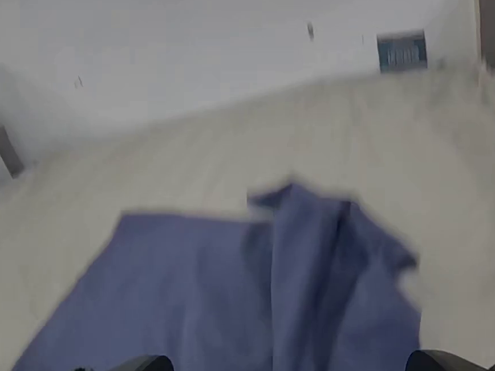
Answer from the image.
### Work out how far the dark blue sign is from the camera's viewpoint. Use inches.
40.1

